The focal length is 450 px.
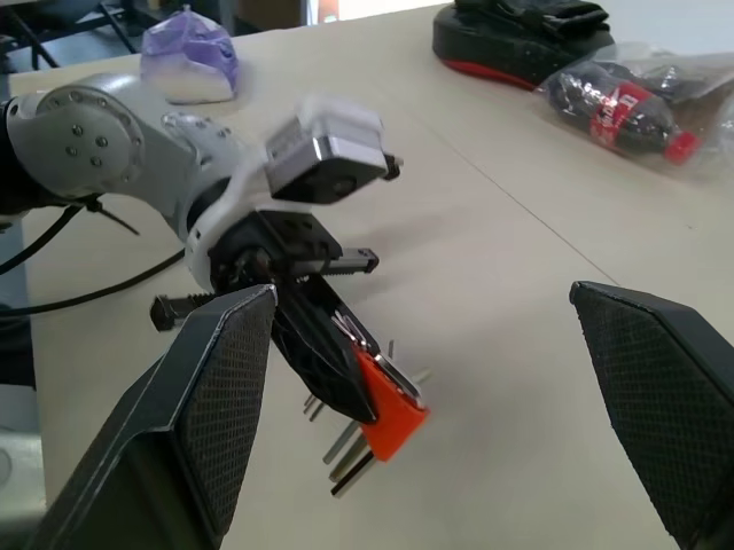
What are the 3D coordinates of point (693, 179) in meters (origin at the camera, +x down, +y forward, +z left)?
(-0.095, 0.452, -0.334)

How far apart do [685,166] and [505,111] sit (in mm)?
198

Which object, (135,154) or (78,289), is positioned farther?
(78,289)

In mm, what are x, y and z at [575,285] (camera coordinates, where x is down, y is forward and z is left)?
(3, 104, -49)

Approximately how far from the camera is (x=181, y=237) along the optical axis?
24.4cm

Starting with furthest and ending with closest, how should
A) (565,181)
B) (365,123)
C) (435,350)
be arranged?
(565,181)
(435,350)
(365,123)

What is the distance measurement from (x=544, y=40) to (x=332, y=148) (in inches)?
18.65

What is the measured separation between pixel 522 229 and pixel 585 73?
0.235 metres

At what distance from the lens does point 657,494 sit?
0.238 ft

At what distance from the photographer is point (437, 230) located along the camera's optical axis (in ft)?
1.262

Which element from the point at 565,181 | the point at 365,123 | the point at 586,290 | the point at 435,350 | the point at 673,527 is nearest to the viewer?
the point at 673,527

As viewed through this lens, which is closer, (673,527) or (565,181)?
(673,527)

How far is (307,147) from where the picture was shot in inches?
7.16

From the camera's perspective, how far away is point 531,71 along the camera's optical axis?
0.545m

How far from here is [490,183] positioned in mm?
437

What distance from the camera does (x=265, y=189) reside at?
0.203 m

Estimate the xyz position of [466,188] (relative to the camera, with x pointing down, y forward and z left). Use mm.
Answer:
(-81, 432, -100)

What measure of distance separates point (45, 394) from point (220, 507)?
26.4 centimetres

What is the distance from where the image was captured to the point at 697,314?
2.88 inches

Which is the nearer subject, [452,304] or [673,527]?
[673,527]

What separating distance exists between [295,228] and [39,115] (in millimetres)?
138

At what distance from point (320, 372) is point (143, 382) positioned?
0.382ft

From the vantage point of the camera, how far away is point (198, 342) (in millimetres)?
71
